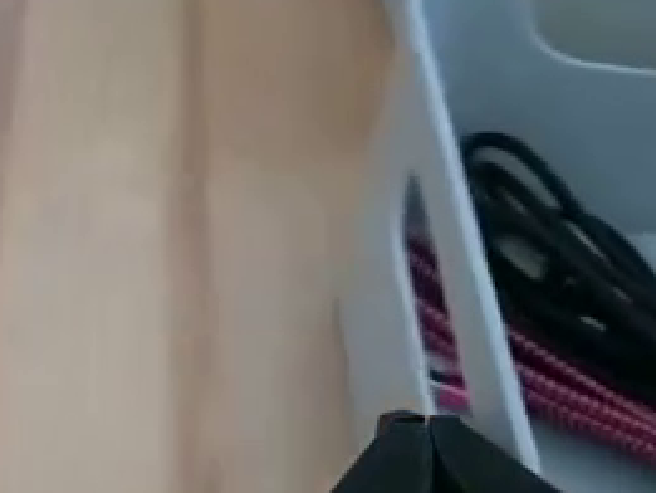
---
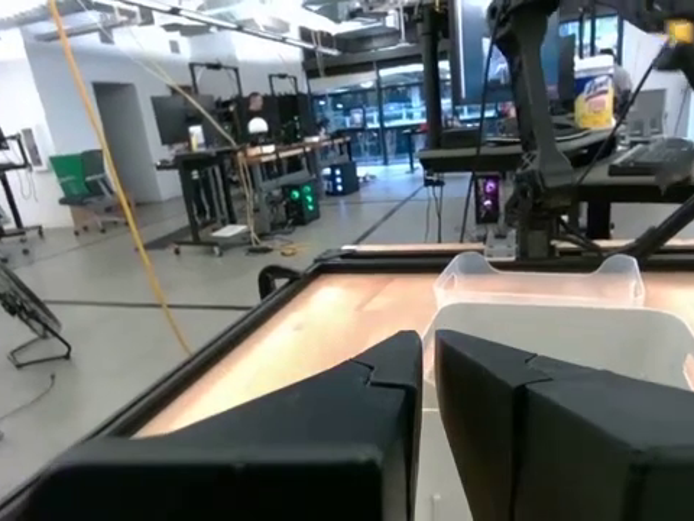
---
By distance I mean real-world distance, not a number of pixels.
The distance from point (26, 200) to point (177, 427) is 575 centimeters.
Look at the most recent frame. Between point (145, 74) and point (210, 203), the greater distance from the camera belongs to point (145, 74).
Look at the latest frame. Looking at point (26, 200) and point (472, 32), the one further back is point (26, 200).
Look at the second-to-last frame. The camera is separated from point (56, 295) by 18 centimeters.
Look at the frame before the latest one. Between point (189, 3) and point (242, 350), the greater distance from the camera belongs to point (189, 3).
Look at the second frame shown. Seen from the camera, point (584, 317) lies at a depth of 40 centimeters.
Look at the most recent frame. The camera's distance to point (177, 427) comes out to 46 centimeters.
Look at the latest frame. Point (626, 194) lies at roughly 100 centimeters from the camera.
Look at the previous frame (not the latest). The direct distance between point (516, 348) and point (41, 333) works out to 10 centimeters.
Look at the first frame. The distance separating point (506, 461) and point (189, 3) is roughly 19 centimeters.
